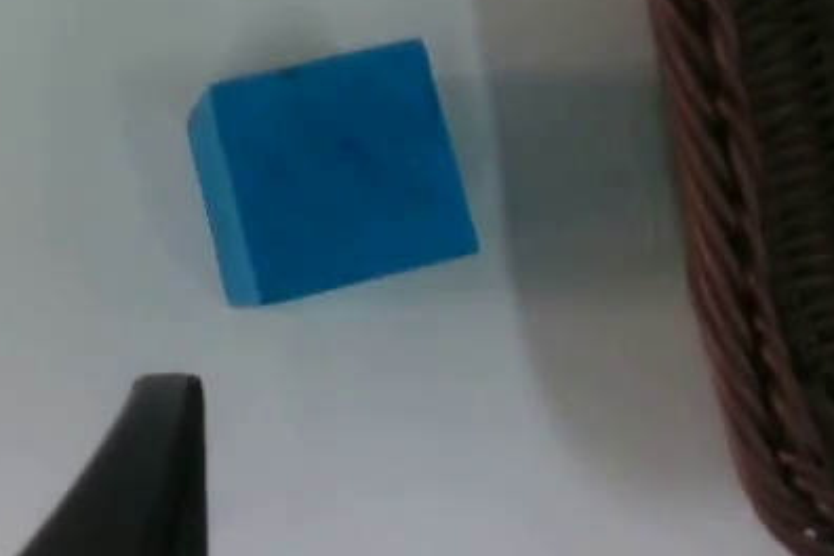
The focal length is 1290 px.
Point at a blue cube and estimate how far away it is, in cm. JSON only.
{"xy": [338, 175], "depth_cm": 27.3}
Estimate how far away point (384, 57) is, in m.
0.279
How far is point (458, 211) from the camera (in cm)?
27.5
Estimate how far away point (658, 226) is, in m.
0.331
